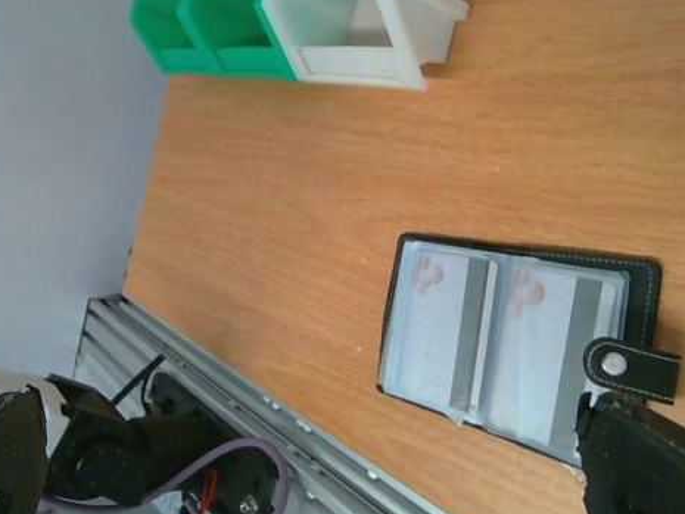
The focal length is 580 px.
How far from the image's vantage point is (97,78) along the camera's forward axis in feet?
2.188

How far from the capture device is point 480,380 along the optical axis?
327 millimetres

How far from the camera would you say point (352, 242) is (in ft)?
1.374

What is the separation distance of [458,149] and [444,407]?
0.154m

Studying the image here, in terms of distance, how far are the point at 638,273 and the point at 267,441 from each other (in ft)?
0.963

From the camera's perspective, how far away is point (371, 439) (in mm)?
390

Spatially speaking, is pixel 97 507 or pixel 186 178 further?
pixel 186 178

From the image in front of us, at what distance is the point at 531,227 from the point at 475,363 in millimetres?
81

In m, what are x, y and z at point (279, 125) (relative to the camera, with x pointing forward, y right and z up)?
(0.492, -0.055, 0.113)

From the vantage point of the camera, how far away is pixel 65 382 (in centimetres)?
44.3

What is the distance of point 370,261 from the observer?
405 mm

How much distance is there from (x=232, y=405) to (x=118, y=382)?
0.219 m

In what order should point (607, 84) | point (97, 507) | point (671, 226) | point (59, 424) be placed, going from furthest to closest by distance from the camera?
point (97, 507) > point (59, 424) > point (607, 84) > point (671, 226)

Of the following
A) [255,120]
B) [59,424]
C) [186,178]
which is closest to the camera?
[59,424]

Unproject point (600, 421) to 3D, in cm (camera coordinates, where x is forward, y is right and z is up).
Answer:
(9.2, 3.9, -2.5)

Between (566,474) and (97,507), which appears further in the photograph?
(97,507)

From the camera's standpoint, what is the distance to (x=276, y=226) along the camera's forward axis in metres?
0.482

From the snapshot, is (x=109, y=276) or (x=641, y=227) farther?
(x=109, y=276)

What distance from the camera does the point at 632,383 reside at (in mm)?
257

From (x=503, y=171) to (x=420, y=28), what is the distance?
0.318ft

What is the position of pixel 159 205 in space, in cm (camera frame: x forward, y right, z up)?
(63.4, -20.4, 5.8)

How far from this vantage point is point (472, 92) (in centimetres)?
35.8

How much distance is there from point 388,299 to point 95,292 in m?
0.499
